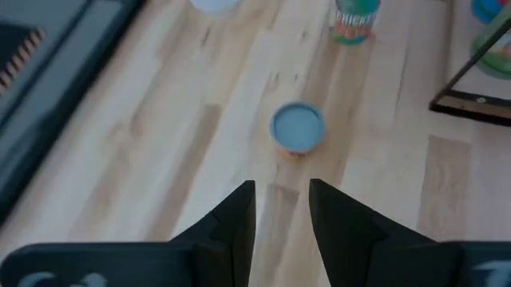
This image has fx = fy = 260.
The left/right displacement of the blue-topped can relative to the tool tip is 3.7 centimetres right.
